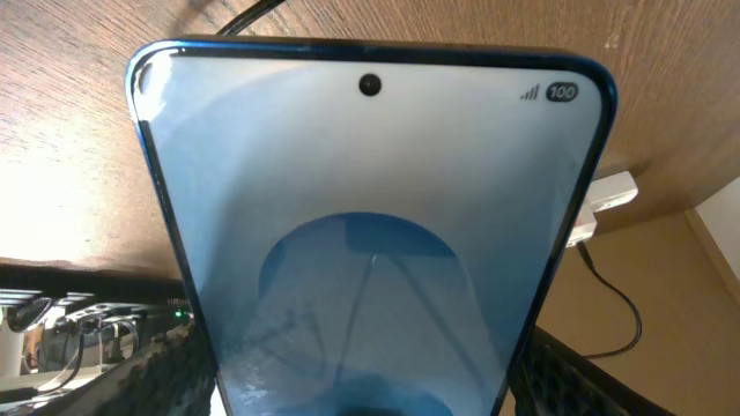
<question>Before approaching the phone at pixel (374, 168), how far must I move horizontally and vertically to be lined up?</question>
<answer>Right by 0.2 centimeters; up by 5.0 centimeters.</answer>
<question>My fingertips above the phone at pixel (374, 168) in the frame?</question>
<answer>No.</answer>
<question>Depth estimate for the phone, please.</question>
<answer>About 6.5 centimeters.</answer>
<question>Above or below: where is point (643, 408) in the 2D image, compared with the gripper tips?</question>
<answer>Below.</answer>
